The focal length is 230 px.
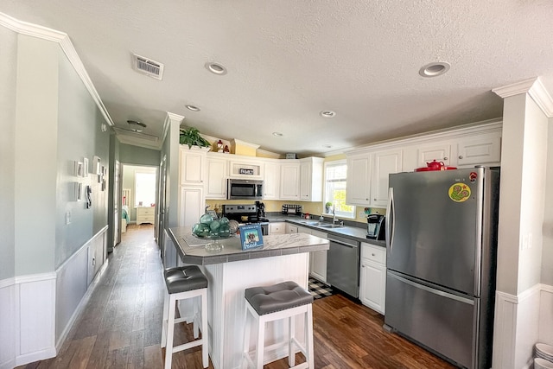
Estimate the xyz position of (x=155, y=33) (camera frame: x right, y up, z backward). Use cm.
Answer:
(-92, 115, -176)

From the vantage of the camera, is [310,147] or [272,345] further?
[310,147]

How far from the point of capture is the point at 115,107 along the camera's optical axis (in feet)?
11.9

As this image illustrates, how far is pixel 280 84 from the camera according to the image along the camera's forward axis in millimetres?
2275

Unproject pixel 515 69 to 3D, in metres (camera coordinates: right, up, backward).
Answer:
(1.70, 0.82, -1.64)

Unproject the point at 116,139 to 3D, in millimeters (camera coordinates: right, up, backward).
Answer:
(-3694, 1036, -5316)

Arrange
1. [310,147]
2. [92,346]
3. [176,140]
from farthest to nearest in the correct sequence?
[310,147], [176,140], [92,346]

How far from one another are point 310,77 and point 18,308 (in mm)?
3071

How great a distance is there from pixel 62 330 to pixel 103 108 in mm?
2990

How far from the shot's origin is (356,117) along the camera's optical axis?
9.34 ft

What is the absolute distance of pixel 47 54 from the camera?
6.20ft

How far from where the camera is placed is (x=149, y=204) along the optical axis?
9.77 m

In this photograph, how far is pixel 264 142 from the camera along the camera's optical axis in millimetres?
4512

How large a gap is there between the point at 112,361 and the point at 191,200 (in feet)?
7.44

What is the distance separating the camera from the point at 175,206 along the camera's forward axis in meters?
3.70

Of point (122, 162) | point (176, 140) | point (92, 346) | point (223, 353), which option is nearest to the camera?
point (223, 353)

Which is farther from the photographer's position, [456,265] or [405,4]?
[456,265]

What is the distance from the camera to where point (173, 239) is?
207 cm

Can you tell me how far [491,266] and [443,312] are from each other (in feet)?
1.85

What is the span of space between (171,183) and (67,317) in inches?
76.5

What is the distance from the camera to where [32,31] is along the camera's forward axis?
5.97 ft

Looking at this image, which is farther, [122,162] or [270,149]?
[122,162]

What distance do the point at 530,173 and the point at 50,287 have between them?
4108 mm
